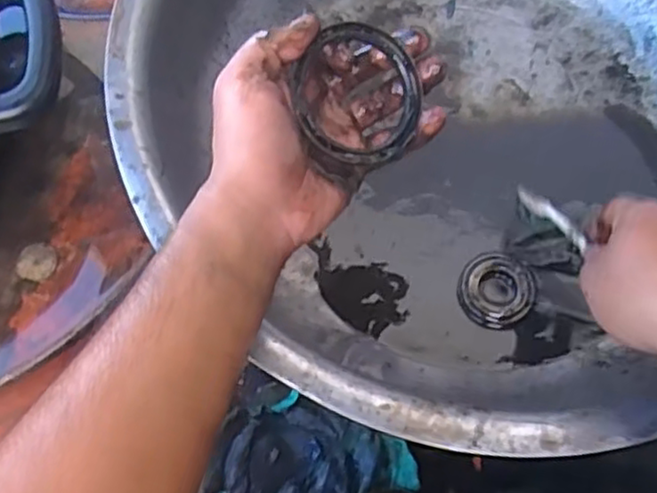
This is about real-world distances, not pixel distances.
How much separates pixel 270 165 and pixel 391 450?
25.0 centimetres

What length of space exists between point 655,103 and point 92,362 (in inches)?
20.86

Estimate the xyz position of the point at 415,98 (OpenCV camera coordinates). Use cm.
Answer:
(5.1, -8.7, 41.0)

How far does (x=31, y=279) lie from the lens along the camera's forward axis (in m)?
0.579

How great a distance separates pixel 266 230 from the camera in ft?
1.189

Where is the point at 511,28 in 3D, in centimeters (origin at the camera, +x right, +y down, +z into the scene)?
(17.0, -20.3, 65.0)

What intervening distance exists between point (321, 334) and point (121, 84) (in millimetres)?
223

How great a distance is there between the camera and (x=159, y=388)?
310 mm

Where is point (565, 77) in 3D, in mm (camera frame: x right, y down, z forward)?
(215, -153, 631)

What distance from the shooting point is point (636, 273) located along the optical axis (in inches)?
13.85

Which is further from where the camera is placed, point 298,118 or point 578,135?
point 578,135

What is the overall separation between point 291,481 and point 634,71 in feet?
1.521

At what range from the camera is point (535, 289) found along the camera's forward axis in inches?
21.56

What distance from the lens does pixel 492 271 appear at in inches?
21.68

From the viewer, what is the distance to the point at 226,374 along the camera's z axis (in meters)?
0.338

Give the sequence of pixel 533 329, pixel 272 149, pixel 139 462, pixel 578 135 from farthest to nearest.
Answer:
pixel 578 135, pixel 533 329, pixel 272 149, pixel 139 462

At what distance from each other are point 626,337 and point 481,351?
7.58 inches

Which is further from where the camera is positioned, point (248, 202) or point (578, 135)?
point (578, 135)

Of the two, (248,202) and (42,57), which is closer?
(248,202)

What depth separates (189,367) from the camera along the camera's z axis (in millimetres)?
318

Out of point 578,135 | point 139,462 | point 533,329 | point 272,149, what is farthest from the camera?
point 578,135

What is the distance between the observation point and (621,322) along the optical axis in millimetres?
352

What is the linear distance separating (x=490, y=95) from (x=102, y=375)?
0.447 m
